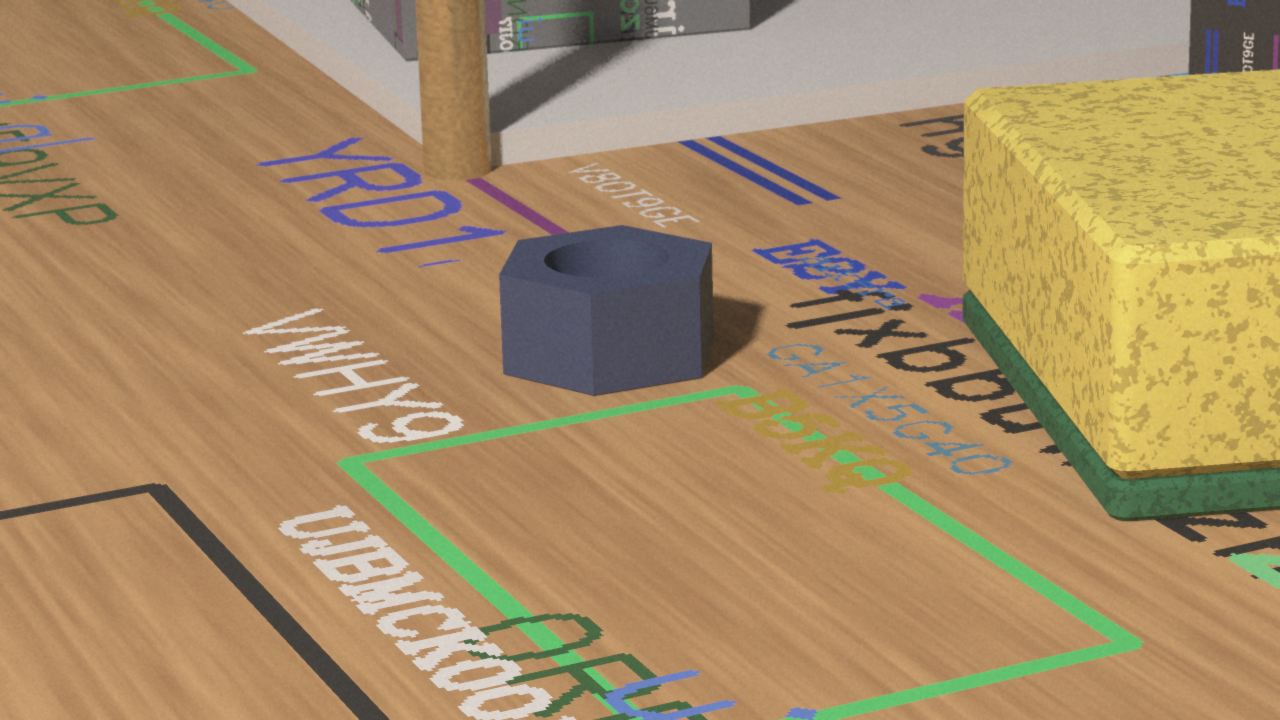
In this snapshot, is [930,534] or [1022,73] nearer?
[930,534]

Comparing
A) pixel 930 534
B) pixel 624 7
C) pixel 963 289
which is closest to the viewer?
pixel 930 534

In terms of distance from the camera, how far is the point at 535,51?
702mm

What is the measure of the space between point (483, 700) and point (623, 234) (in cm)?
14.4

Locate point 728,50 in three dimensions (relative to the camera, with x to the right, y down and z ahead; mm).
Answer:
(19, -66, 699)

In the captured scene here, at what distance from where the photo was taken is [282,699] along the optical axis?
0.41m

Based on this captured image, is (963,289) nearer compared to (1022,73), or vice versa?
(963,289)

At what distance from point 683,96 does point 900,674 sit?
266mm

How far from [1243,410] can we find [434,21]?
22.0 centimetres

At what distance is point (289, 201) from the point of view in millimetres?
623

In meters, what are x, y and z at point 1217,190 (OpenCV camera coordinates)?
(0.083, -0.024, 0.473)

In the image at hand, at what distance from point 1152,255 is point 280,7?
343mm

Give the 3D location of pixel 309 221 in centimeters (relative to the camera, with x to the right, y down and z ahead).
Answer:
(-6.2, -2.6, 61.0)

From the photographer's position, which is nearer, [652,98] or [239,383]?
[239,383]

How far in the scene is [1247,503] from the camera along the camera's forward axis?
46.2cm

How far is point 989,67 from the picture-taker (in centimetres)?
67.9

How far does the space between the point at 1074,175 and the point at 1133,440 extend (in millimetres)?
47

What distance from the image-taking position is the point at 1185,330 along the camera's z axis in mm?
452

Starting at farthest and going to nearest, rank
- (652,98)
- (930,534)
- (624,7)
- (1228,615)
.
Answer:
(624,7), (652,98), (930,534), (1228,615)

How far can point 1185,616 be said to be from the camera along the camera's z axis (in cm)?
43.0

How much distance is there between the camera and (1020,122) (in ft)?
1.68

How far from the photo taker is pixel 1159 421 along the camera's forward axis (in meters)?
0.46

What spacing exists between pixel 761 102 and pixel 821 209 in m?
0.06
